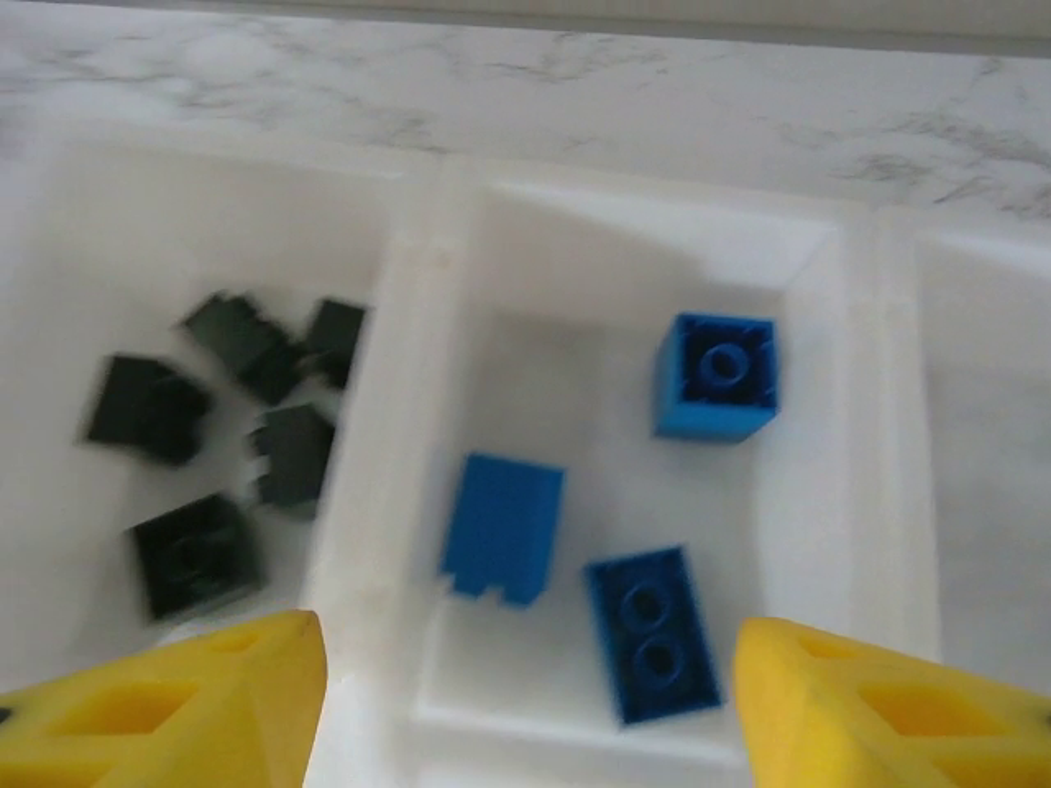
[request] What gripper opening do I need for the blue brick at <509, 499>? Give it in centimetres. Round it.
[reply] 3 centimetres
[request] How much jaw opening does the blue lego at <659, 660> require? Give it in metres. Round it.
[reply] 0.03 metres
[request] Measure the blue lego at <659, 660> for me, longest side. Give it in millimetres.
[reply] 47 millimetres
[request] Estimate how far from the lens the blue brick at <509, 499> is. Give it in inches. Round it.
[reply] 8 inches
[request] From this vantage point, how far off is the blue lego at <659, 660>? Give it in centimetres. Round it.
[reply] 19 centimetres
